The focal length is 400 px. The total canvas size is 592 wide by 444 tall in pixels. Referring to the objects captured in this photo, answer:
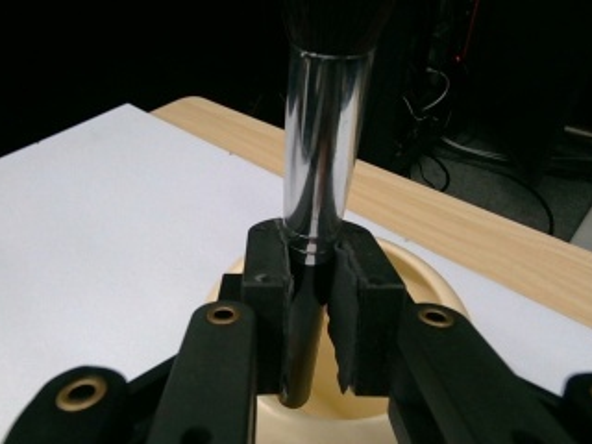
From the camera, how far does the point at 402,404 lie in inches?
2.83

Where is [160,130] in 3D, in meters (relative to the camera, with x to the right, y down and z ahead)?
(-0.156, -0.105, 0.450)

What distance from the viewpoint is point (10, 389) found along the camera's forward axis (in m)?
0.225

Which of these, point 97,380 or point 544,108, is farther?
point 544,108

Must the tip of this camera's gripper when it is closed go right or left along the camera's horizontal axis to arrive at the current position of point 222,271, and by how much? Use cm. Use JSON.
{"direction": "left", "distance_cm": 5.4}

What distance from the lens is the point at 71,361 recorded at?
237 mm

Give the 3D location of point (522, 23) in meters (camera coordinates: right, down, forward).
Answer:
(0.656, -0.579, 1.213)

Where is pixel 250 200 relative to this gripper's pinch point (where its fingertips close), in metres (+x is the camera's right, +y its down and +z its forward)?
(-0.040, -0.025, 0.236)

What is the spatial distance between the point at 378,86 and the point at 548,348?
3.794 ft

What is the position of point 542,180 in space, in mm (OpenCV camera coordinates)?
(856, -145, 1459)

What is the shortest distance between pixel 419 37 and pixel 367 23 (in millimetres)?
1446

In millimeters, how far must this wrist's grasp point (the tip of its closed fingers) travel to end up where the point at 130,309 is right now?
198

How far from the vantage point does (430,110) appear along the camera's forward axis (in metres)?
1.451

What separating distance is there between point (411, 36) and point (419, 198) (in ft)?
3.249

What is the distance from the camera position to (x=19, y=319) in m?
0.262

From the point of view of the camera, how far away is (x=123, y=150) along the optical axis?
1.382 ft

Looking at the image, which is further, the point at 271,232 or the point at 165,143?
the point at 165,143

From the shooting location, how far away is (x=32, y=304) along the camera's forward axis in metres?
0.271

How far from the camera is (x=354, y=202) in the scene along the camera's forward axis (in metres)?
0.377

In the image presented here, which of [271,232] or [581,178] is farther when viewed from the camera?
[581,178]

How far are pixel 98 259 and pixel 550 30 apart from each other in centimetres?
129.0

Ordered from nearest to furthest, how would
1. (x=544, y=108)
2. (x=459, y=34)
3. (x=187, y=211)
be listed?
(x=187, y=211) → (x=544, y=108) → (x=459, y=34)

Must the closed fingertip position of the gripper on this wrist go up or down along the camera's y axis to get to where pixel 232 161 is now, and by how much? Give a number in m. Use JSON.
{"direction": "up", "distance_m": 0.066}

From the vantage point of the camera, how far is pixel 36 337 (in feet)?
0.824

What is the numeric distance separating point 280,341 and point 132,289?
235mm

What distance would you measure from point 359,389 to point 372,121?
4.414 ft

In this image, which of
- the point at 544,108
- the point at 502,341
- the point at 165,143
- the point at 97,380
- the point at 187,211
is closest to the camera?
the point at 97,380
